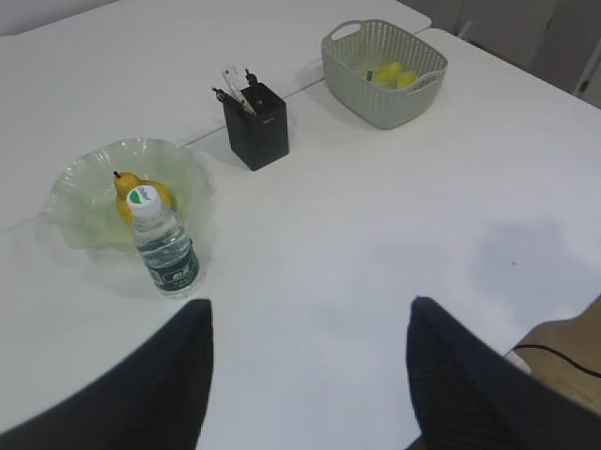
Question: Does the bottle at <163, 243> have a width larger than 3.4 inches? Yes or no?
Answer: No.

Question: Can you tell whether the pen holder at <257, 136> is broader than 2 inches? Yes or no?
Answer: Yes.

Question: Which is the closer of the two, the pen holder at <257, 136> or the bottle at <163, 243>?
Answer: bottle

